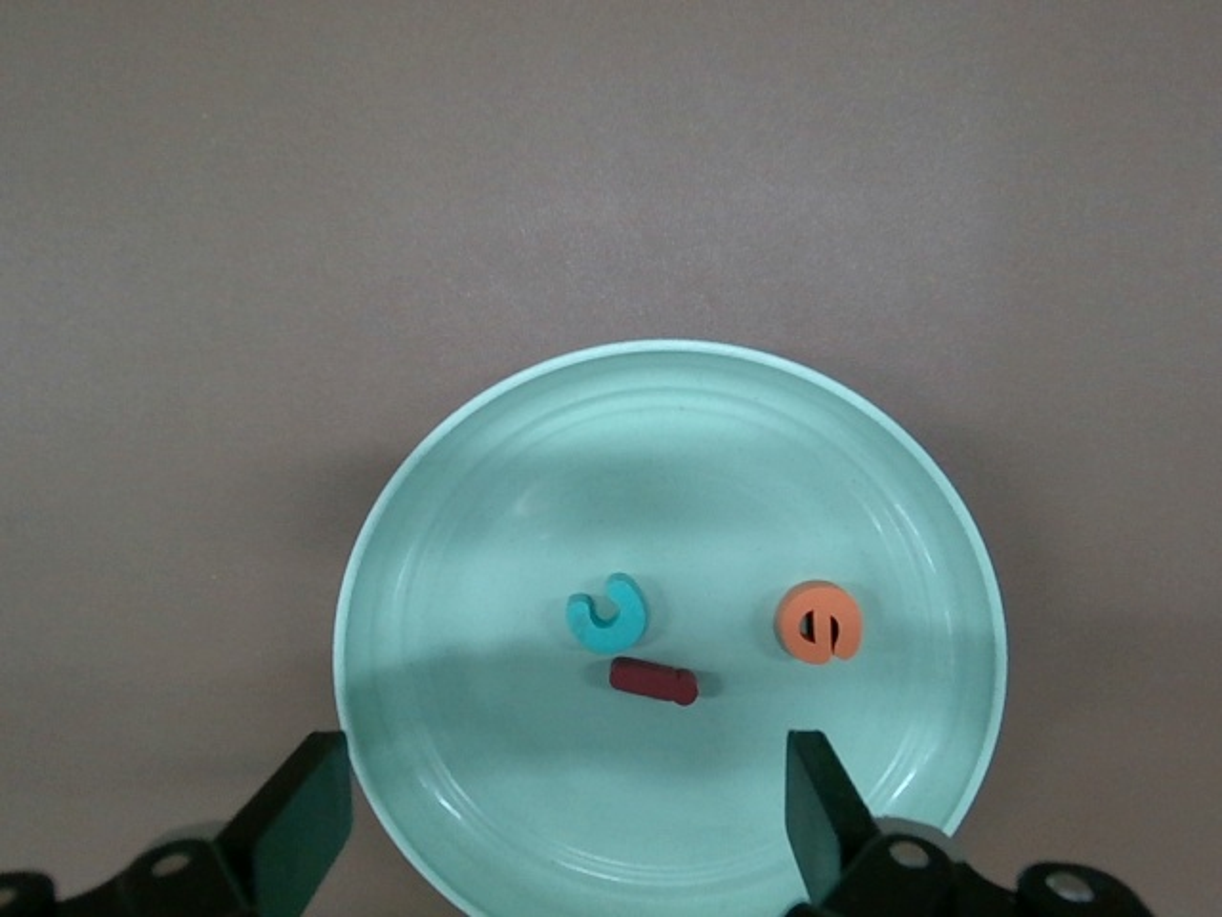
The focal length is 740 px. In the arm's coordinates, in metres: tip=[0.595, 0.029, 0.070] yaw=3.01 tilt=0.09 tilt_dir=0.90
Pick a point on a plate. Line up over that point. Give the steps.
Plate: at (715, 472)
Going straight down, the gripper lands at: (593, 630)
Error right in the image ≈ 0.038 m
Error up in the image ≈ 0.048 m
Image right, in the arm's axes = (cos(yaw), sin(yaw)) = (cos(3.01), sin(3.01)) = (-0.991, 0.131)
Image up, in the arm's axes = (-sin(yaw), cos(yaw)) = (-0.131, -0.991)
Move = error right × image right + error up × image up = 0.038 × (-0.991, 0.131) + 0.048 × (-0.131, -0.991) = (-0.044, -0.043) m
New position = tip + move = (0.595, 0.029) + (-0.044, -0.043) = (0.551, -0.014) m
Distance to move = √((-0.044)² + (-0.043)²) = 0.062 m
Lined up already (within 0.02 m)? 0.062 ≥ 0.02, so no
